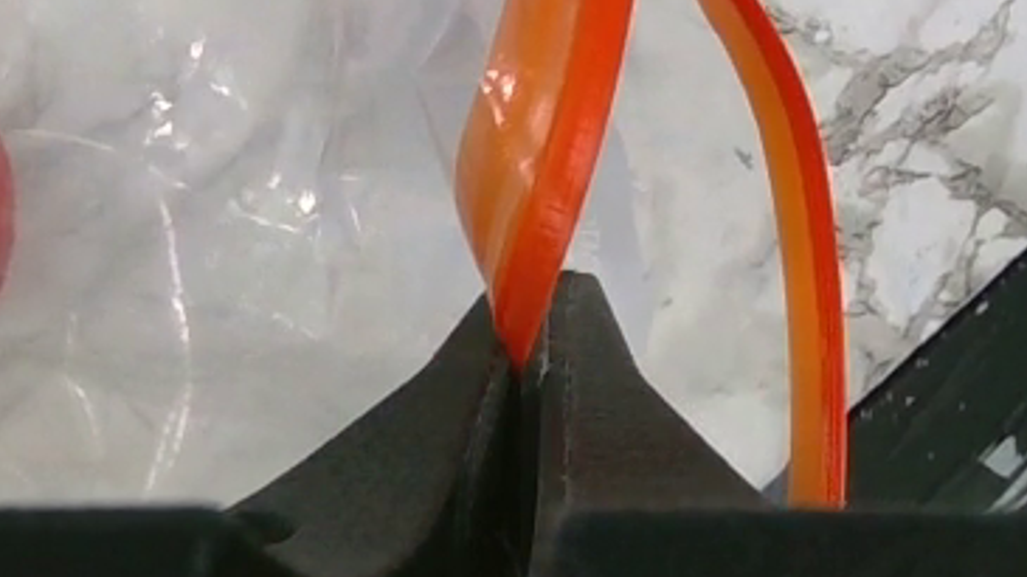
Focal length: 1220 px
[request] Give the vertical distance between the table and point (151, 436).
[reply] about 0 mm
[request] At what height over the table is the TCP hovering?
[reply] about 174 mm
